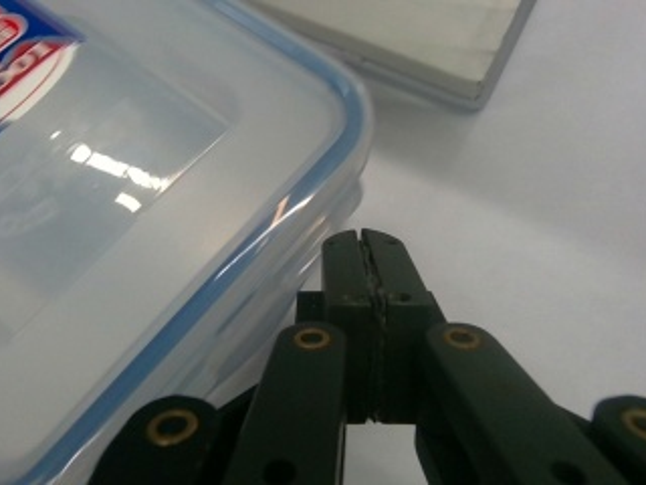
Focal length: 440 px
closer to camera: the spot at (295, 352) or the spot at (45, 362)?
Options: the spot at (295, 352) | the spot at (45, 362)
Answer:
the spot at (295, 352)
The spot at (428, 223) is how far from the camera?
Options: 7.8 centimeters | 16.7 centimeters | 3.7 centimeters
Answer:
16.7 centimeters
Depth ordering question: the spot at (612, 142) in front of the spot at (368, 346) relative to the camera?
Options: Yes | No
Answer:
No
Give me the range from the camera to the spot at (41, 215).
Options: 24.3 centimeters | 16.2 centimeters
Answer:
16.2 centimeters
